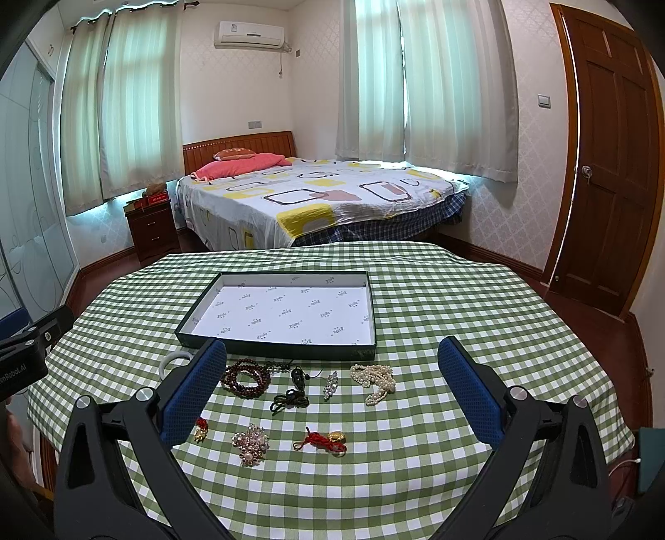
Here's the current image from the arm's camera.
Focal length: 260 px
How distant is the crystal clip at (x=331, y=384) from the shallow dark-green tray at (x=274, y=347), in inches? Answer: 3.8 inches
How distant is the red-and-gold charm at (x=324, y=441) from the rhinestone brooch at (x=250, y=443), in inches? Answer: 3.4 inches
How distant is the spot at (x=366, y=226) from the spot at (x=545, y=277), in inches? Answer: 54.5 inches
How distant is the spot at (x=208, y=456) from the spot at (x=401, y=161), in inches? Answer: 82.9 inches
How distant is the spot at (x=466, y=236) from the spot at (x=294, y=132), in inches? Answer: 91.6 inches
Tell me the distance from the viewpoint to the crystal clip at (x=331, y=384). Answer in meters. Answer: 0.317 meters
